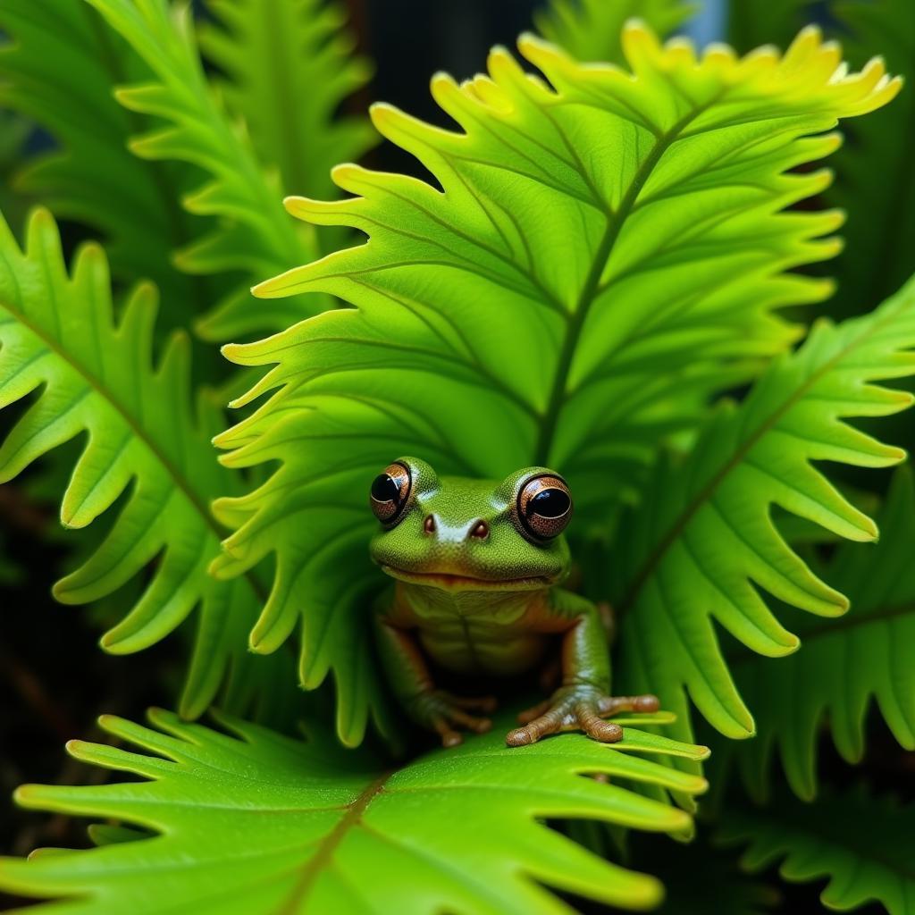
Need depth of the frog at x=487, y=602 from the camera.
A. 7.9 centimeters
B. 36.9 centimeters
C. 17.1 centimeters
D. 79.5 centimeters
C. 17.1 centimeters
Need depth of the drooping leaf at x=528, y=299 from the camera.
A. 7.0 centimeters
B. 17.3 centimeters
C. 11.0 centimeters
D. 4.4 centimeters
B. 17.3 centimeters
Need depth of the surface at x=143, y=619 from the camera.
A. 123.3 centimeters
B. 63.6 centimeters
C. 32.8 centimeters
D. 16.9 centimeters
D. 16.9 centimeters
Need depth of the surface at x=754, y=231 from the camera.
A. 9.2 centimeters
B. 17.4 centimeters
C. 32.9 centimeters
B. 17.4 centimeters
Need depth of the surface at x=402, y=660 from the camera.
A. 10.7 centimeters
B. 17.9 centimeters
B. 17.9 centimeters
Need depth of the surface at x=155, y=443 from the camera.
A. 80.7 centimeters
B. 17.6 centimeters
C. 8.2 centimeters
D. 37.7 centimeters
B. 17.6 centimeters
